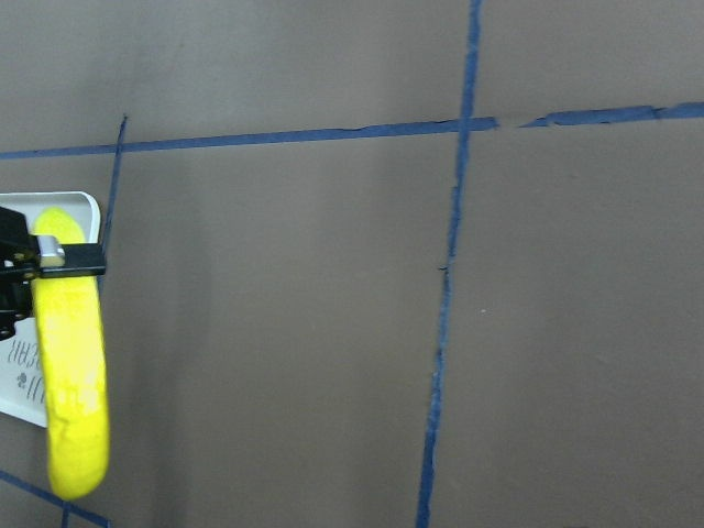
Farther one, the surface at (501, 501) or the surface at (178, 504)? Depth comparison of the surface at (501, 501) and the surface at (178, 504): the farther is the surface at (178, 504).
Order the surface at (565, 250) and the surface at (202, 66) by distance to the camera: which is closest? When the surface at (565, 250) and the surface at (202, 66) are compared by distance to the camera, the closer is the surface at (565, 250).
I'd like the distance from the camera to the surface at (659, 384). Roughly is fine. The depth of the surface at (659, 384) is 0.32 m.
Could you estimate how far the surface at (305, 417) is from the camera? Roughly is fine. The surface at (305, 417) is at a depth of 0.43 m.
